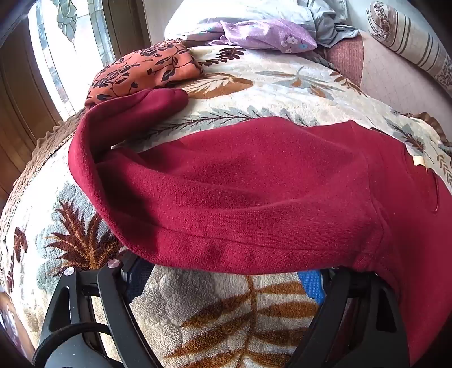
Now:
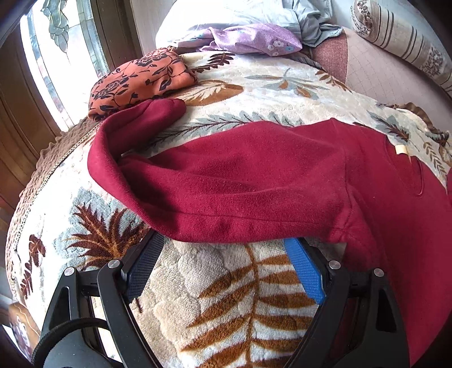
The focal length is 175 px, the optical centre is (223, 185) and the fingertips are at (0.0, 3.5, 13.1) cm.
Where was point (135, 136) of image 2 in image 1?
[125, 127]
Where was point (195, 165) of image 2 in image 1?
[189, 165]
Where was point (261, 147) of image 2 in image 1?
[272, 147]
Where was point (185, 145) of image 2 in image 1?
[181, 140]
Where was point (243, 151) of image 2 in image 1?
[249, 151]
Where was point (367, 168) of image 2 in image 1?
[387, 178]
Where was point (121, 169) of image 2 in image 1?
[98, 168]
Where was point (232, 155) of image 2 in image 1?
[235, 155]
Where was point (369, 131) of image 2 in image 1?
[387, 138]
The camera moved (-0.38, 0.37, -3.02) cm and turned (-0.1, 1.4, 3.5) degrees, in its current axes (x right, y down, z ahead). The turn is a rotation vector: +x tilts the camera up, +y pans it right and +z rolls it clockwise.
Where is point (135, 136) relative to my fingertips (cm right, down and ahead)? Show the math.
In image 1: (125, 127)
Lens distortion: too large to triangulate
Depth ~ 18.3 cm
Right of the camera ~ -10.5 cm
Down from the camera ~ -5.8 cm
From the fingertips = (right, down, depth) - fingertips = (-10.5, -5.8, 18.3) - (0.0, 3.5, 13.1) = (-10.5, -9.3, 5.2) cm
Would closing now pinch that exact spot? no
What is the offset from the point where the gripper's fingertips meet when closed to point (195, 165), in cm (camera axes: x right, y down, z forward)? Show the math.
In image 1: (189, 165)
Lens distortion: small
Corrected for the turn = (189, 165) rotated by (0.1, -1.4, -3.5) degrees = (183, 167)
Disparity in x = 183 - 195 = -12 px
Pixels from centre = 183 - 223 = -40 px
Depth = (focal length * move right - pixels from centre * move ahead) / disparity = (175 * (-0.38) - (-40) * (-3.02)) / (-12) = (-66.5 - 120.8) / (-12) = -187.3 / (-12) = 15.6 cm
Right of the camera = (x - centre x) * depth / focal length = (195 - 223) * 15.6 / 175 = -2.5 cm
Down from the camera = (y - centre y) * depth / focal length = (165 - 185) * 15.6 / 175 = -1.8 cm
From the fingertips = (right, down, depth) - fingertips = (-2.5, -1.8, 15.6) - (0.0, 3.5, 13.1) = (-2.5, -5.3, 2.5) cm
Would closing now pinch that exact spot? no
